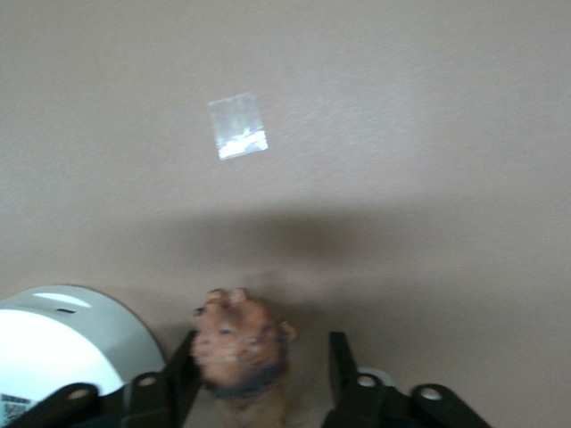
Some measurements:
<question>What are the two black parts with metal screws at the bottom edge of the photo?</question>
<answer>The gripper's jaws</answer>
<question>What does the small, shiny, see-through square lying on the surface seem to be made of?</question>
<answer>It seems to be made of clear plastic.</answer>
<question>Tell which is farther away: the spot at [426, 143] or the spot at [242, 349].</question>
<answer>spot at [426, 143]</answer>
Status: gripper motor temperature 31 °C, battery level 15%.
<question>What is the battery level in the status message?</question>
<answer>15%</answer>
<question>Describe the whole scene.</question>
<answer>A plain beige surface fills most of the view, with a small clear plastic square lying on it. Near the bottom, a blurry brownish-orange figurine sits by the black gripper jaws, and a rounded white object is at the lower left. A soft shadow falls across the middle of the surface.</answer>
